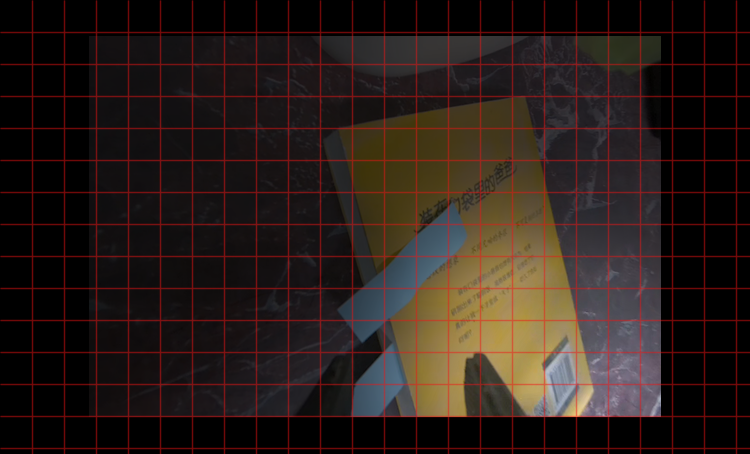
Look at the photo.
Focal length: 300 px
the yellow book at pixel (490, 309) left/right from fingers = right by 1.9 inches
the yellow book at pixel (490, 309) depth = 6.7 inches
